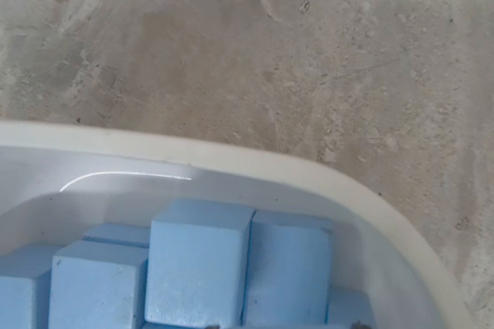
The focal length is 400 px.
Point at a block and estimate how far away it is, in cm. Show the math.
Pixel: (200, 233)
Edges: (150, 258), (246, 269)
Size in the image = √((246 - 150)² + (269 - 258)²) = 97 px
Physical size ≈ 3.1 cm
Depth = focal length · physical size / size in the image = 400 · 3.1 / 97 = 12.8 cm
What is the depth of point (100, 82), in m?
0.161
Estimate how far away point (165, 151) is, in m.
0.092
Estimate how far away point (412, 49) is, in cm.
15.1
